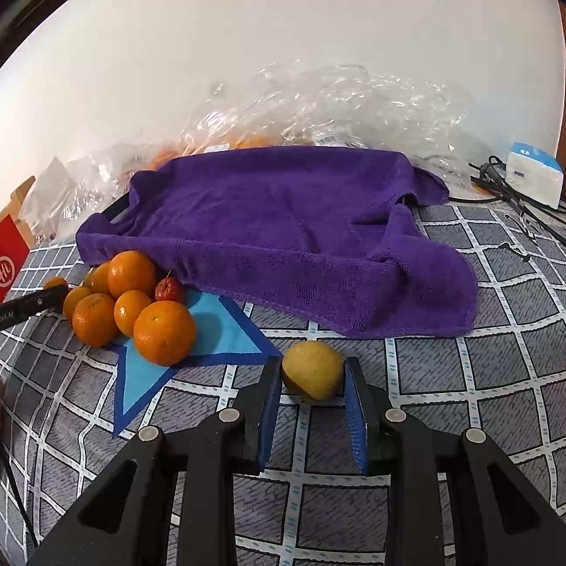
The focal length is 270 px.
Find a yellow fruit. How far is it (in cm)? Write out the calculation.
Location: (313, 370)
Edge pixels: (312, 340), (312, 400)
Size in the image = 400 − 340 = 60 px
Physical size ≈ 2.5 cm
Depth = focal length × physical size / size in the image = 270 × 2.5 / 60 = 11.2 cm
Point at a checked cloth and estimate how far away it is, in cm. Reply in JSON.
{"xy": [503, 370], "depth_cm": 11.6}
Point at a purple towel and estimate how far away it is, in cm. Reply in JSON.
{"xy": [289, 230], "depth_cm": 20.9}
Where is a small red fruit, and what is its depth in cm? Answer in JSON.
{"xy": [170, 290], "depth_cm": 16.0}
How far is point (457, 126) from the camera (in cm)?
28.7
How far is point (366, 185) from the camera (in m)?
0.256
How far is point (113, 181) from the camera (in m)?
0.309
